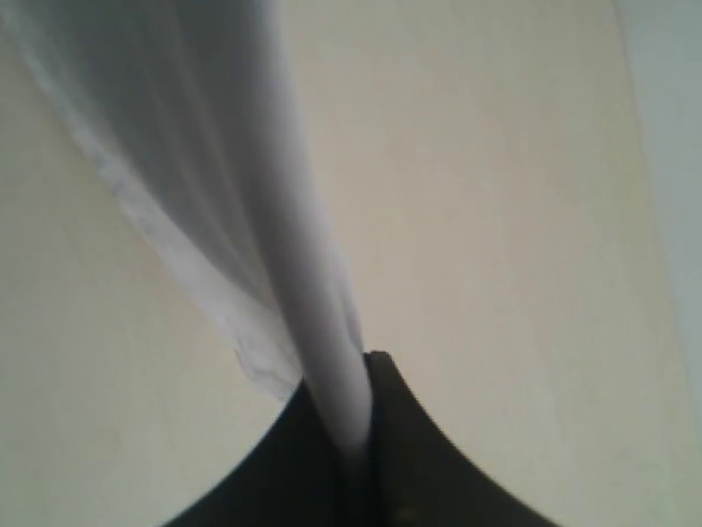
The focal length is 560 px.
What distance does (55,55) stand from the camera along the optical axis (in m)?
0.282

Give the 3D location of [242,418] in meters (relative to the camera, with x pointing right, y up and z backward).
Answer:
(-0.068, -0.097, -0.352)

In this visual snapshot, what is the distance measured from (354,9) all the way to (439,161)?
118mm

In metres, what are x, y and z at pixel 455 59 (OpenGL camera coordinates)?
(0.075, 0.147, -0.399)

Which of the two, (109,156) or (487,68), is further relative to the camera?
(487,68)

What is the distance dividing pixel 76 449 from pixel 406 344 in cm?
21.6

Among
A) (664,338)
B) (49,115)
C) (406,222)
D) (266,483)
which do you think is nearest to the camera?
(266,483)

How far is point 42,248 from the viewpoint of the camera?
0.958ft

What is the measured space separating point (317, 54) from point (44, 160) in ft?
0.557

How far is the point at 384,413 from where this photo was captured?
9.1cm

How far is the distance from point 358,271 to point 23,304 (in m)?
0.197

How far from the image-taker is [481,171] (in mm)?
420

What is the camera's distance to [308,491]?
0.070m

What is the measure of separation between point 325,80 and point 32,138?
17.1cm

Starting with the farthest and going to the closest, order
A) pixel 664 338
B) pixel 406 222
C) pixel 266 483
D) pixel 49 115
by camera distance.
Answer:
pixel 664 338 > pixel 406 222 > pixel 49 115 > pixel 266 483

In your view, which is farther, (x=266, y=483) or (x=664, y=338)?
(x=664, y=338)

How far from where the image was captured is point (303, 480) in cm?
7.2

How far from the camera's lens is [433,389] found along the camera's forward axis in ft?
1.373

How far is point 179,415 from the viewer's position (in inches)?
13.14

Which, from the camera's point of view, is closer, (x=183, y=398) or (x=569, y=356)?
(x=183, y=398)

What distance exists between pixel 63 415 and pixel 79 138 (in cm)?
14.9

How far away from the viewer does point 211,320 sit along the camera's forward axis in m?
0.337

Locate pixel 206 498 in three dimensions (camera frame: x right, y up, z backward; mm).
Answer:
(-17, -28, -68)
